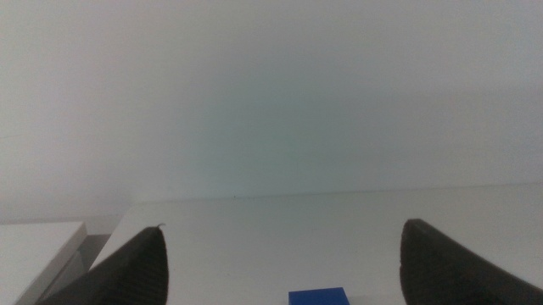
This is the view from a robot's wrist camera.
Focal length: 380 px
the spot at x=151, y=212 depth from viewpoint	62.1 centimeters
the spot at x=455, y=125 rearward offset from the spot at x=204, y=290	18.8 centimeters
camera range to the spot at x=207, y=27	56.0 centimeters
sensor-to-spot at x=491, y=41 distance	58.0 centimeters
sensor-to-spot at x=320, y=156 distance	63.6 centimeters
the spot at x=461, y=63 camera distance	59.1 centimeters
